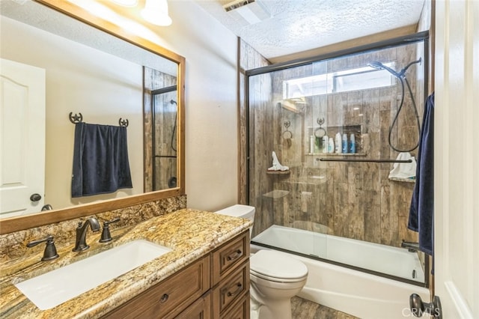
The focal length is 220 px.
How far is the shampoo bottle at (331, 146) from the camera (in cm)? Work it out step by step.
Endpoints: (331, 137), (331, 153)
Actual size ≈ 19.5 cm
Size in pixels = 153 - 137 = 16 px
Distance = focal length * actual size / size in pixels = 220 * 19.5 / 16 = 268.1 cm
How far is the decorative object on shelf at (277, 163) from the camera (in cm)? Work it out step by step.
Endpoints: (267, 168), (289, 168)
Actual size ≈ 28.2 cm
Size in pixels = 289 - 267 = 22 px
Distance = focal length * actual size / size in pixels = 220 * 28.2 / 22 = 282.0 cm
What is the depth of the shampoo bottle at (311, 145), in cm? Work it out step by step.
Endpoints: (312, 135), (311, 153)
Actual size ≈ 23.4 cm
Size in pixels = sqrt((312 - 311)^2 + (153 - 135)^2) = 18 px
Distance = focal length * actual size / size in pixels = 220 * 23.4 / 18 = 286.0 cm
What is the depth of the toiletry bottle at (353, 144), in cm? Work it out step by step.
Endpoints: (352, 133), (352, 153)
Actual size ≈ 24.2 cm
Size in pixels = 153 - 133 = 20 px
Distance = focal length * actual size / size in pixels = 220 * 24.2 / 20 = 266.2 cm
